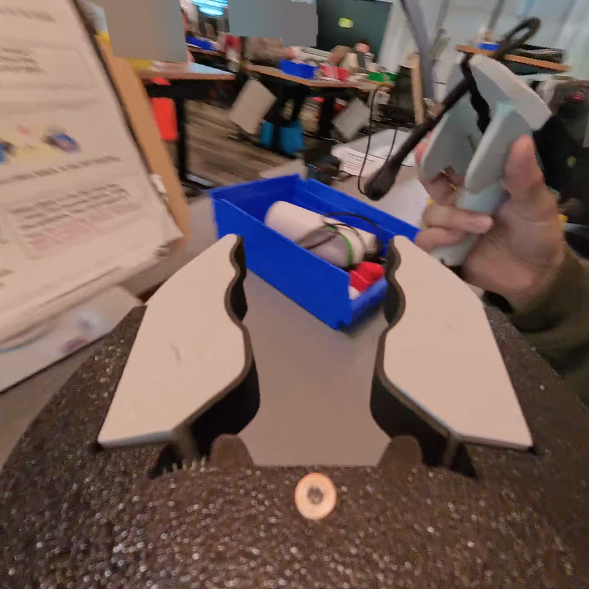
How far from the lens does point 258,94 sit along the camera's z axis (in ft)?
10.36

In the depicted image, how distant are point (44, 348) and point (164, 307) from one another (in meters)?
0.37

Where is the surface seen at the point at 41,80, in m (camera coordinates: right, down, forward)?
(-0.218, -0.187, 0.293)

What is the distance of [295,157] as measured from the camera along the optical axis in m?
3.45

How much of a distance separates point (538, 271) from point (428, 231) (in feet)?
0.30

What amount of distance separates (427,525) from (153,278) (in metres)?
0.51

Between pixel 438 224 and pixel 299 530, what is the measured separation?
0.23 m

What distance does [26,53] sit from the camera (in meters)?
0.28

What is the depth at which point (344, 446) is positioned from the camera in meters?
0.34

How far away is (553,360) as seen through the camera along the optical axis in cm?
27.8

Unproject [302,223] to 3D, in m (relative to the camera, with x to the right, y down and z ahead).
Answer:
(0.017, -0.123, 0.558)

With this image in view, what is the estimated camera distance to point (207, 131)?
3690mm

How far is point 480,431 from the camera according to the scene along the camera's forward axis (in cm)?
6.1

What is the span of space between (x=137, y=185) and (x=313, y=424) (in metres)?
0.31

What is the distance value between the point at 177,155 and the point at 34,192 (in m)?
2.42

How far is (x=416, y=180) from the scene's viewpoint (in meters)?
1.02

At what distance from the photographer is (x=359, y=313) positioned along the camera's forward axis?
1.496 feet

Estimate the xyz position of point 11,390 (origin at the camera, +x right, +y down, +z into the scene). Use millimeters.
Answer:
(-265, 88, 348)
